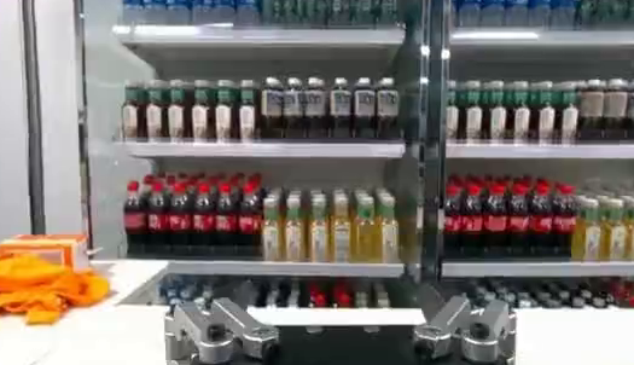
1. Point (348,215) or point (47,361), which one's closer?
Going with point (47,361).
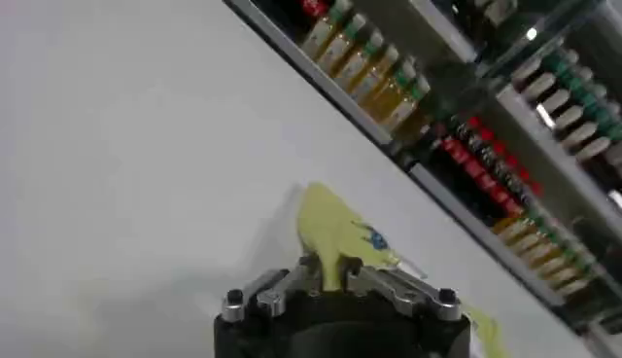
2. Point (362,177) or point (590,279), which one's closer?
Going with point (362,177).
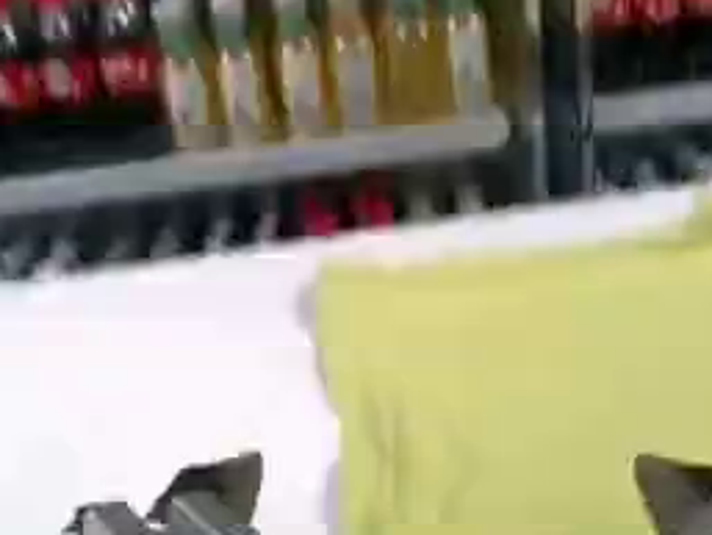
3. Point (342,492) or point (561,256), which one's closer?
Going with point (342,492).
